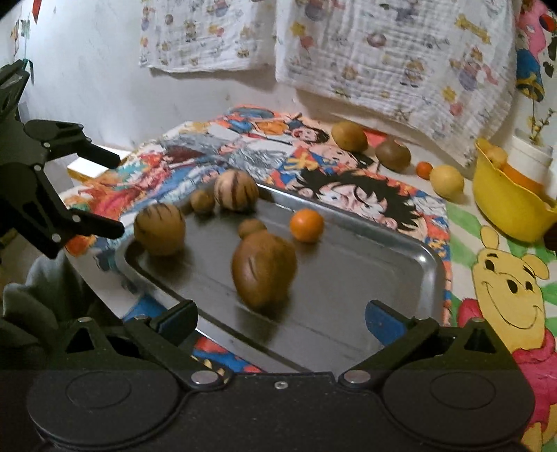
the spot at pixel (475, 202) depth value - 0.38m
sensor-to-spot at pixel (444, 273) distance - 0.23m
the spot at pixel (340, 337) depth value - 0.20m
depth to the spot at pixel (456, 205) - 0.36m
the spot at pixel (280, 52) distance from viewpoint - 0.41m
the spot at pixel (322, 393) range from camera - 0.05m
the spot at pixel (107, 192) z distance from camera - 0.33m
